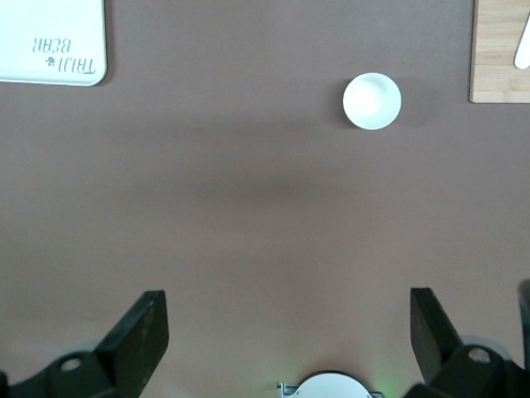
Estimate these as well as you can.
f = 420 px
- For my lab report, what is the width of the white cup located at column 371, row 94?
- Approximately 7.9 centimetres
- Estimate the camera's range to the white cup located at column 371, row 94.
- Approximately 59.8 centimetres
